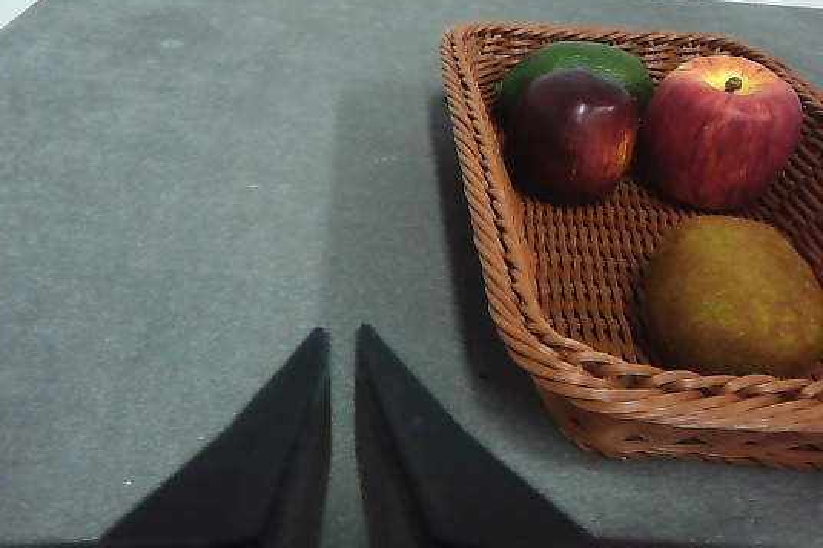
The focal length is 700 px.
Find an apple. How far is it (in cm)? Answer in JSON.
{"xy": [723, 132], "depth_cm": 32.1}
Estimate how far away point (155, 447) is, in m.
0.236
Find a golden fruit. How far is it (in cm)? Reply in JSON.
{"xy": [734, 295], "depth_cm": 23.9}
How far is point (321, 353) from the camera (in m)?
0.111
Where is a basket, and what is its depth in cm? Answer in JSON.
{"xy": [516, 257], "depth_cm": 23.4}
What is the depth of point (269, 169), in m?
0.388
